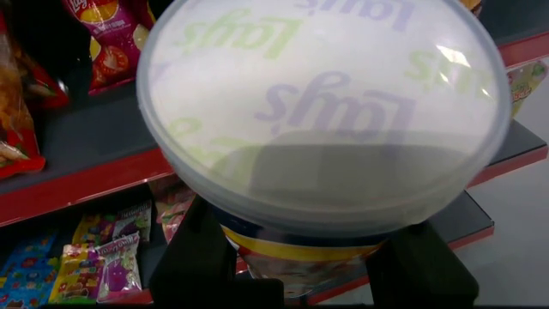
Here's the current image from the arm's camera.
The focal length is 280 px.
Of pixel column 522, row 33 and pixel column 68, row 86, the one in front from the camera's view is pixel column 522, row 33.
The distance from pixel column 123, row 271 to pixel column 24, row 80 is 45.6 centimeters.
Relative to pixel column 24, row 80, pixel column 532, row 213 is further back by 73.1 centimeters.
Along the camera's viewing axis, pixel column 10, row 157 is 35.6 centimeters out.
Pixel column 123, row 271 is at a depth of 66.0 centimeters.
